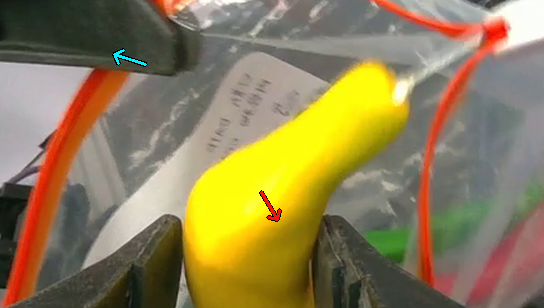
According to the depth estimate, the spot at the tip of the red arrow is 12.4 centimeters from the camera.
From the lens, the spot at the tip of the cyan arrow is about 15.9 centimeters away.
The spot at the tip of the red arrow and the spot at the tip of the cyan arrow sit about 7.3 centimeters from each other.
